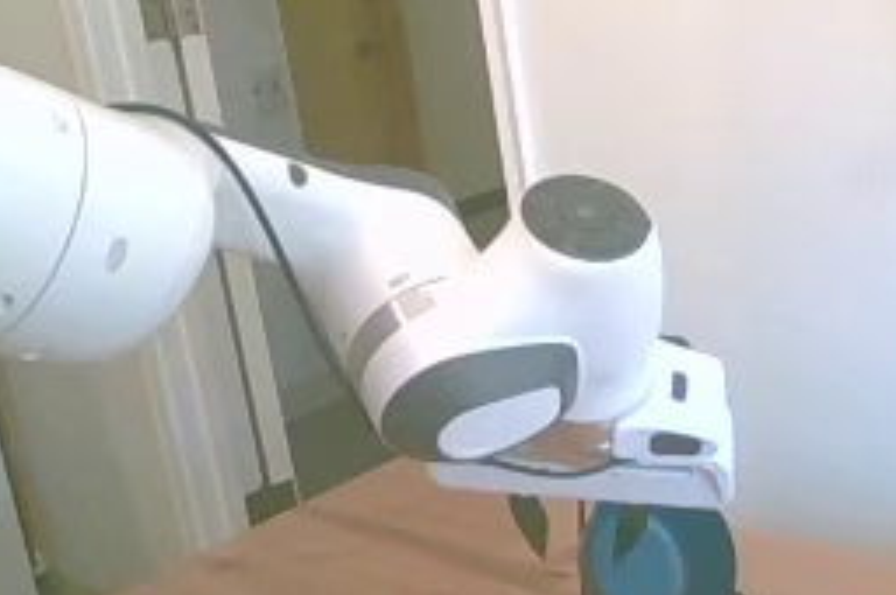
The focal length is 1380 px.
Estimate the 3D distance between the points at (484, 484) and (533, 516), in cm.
5.4
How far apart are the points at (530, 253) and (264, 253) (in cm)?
14.8
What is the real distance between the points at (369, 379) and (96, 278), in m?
0.20
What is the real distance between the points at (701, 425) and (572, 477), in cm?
10.6
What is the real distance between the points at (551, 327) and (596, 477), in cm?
19.0
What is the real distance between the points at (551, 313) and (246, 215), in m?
0.16
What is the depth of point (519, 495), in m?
0.91
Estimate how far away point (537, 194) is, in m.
0.72
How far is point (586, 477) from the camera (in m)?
0.88
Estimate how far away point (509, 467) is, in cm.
87.4
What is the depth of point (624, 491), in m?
0.88
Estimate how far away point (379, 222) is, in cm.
75.1
